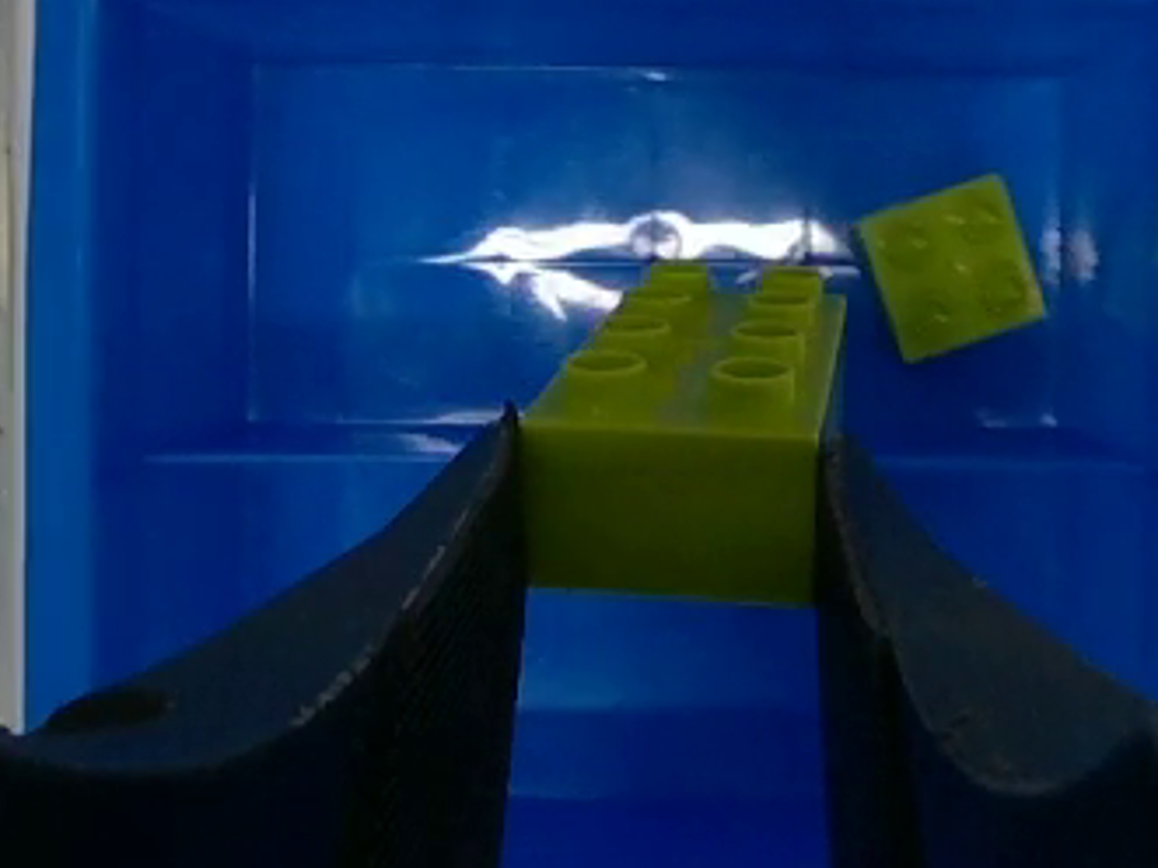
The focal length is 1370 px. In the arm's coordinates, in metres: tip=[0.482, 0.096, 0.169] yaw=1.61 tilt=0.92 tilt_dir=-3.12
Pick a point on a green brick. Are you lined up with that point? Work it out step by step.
Green brick: at (669, 463)
Spot straight below the gripper: (675, 451)
Gap right in the image ~ 0.000 m
Gap up in the image ~ 0.000 m
Image right, in the arm's axes = (cos(yaw), sin(yaw)) = (cos(1.61), sin(1.61)) = (-0.039, 0.999)
Image up, in the arm's axes = (-sin(yaw), cos(yaw)) = (-0.999, -0.039)
Move = gap right * image right + gap up * image up = 0.000 * (-0.039, 0.999) + 0.000 * (-0.999, -0.039) = (0.000, 0.000) m
New position = tip + move = (0.482, 0.096) + (0.000, 0.000) = (0.482, 0.096) m
Distance to move = sqrt(0.000**2 + 0.000**2) = 0.000 m
Lined up (within 0.02 m)? 0.000 < 0.02, so yes
